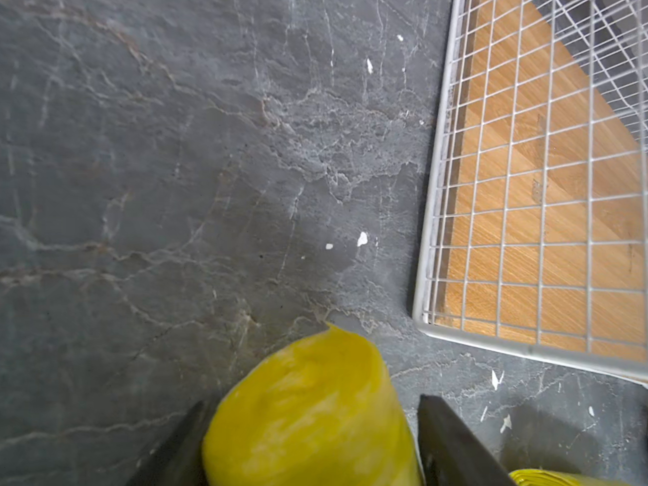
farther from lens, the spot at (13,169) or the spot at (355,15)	the spot at (355,15)
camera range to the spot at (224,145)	0.10 m
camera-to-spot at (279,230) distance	0.11 m
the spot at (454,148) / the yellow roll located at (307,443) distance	0.13 m
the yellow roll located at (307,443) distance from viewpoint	0.07 m
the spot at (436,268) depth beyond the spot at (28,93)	0.07 m
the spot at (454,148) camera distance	0.15 m
